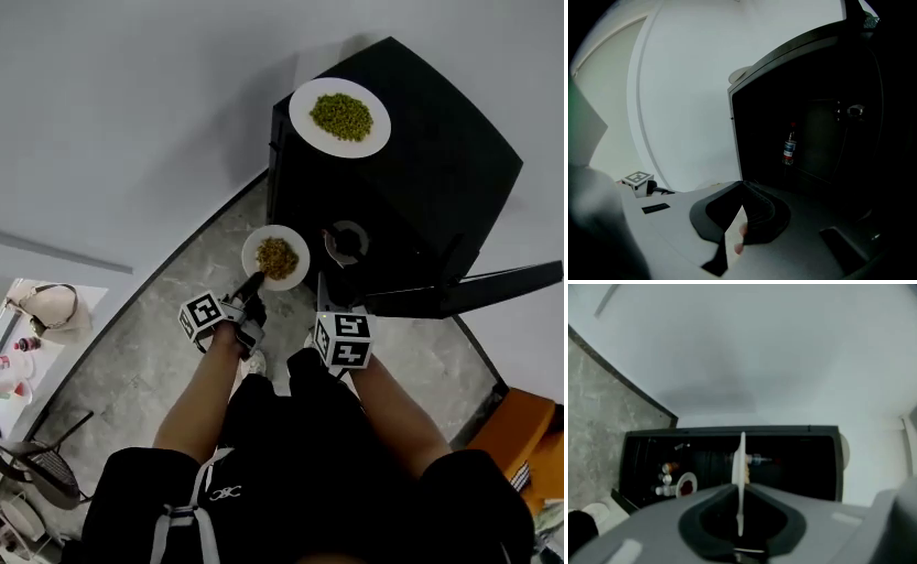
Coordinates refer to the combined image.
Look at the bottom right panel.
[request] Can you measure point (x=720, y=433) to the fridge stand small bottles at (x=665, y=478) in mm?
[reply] 460 mm
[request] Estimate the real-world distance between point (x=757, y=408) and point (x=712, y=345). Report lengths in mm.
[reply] 468 mm
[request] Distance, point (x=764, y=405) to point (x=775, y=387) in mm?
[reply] 170 mm
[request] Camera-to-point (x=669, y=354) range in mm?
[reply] 340 mm
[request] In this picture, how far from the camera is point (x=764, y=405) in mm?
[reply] 671 mm
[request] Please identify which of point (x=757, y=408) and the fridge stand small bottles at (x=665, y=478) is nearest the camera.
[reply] the fridge stand small bottles at (x=665, y=478)
